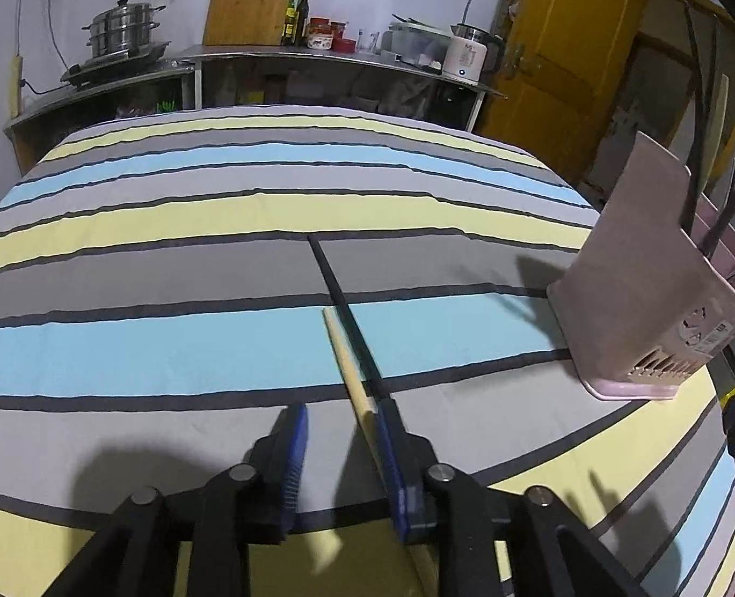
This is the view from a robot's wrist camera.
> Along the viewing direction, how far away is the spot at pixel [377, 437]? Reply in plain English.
About 10.4 cm from the camera.
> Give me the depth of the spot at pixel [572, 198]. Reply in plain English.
Its depth is about 39.4 cm.
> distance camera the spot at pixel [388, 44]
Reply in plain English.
113.2 cm from the camera.
